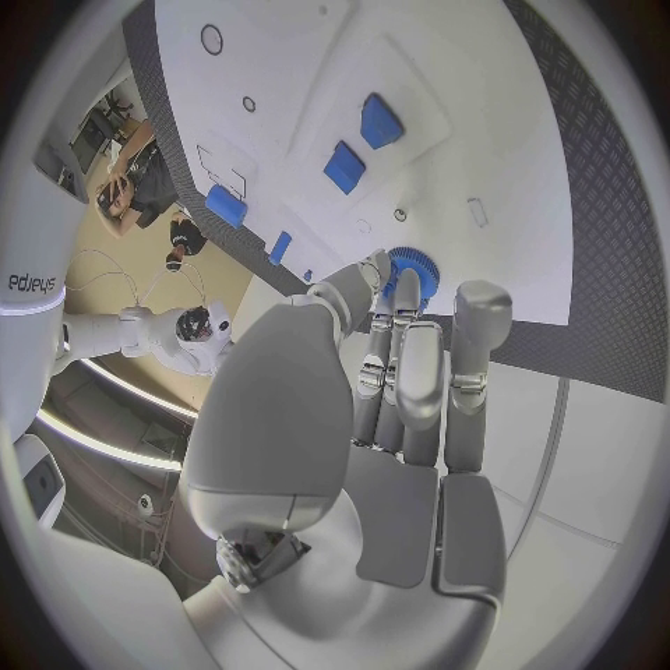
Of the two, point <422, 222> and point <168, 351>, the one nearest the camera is point <422, 222>.
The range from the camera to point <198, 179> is 22.8 centimeters.
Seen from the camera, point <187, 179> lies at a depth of 27.1 centimeters.
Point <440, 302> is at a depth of 19.6 centimeters.
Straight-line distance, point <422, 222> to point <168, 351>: 43.3 centimeters.
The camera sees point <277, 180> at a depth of 16.8 centimeters.
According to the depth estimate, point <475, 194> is 8.6 centimeters from the camera.
